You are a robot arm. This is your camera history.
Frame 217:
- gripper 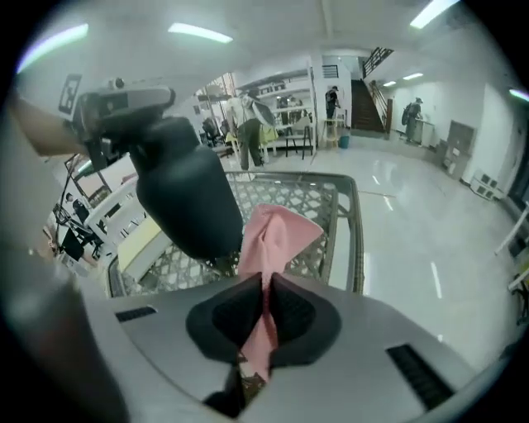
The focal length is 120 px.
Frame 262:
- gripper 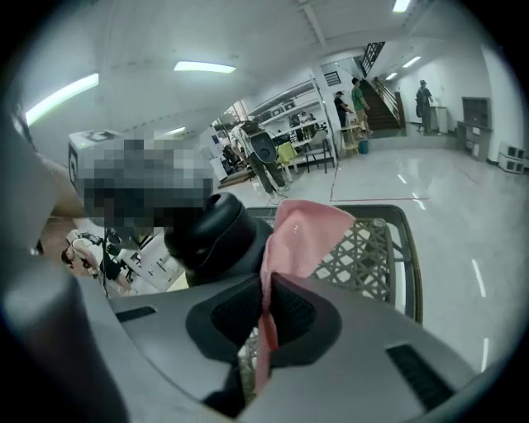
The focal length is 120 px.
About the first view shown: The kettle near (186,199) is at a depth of 5 in.
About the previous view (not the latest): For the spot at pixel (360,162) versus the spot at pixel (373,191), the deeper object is the spot at pixel (360,162).
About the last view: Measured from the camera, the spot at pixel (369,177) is 60 in away.
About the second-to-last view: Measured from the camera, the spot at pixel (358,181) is 58 in away.
